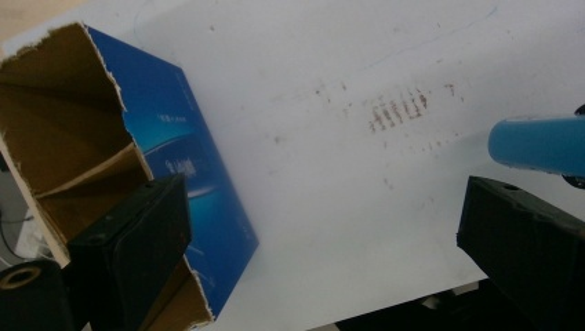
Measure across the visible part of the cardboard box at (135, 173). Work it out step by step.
True size ≈ 18.2 cm
Edge pixels: (41, 221), (210, 136)
Size in the image = √((210 − 41)² + (221 − 136)²) = 189 px
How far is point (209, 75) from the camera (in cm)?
37.2
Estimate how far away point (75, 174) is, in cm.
28.3
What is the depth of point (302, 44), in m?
0.356
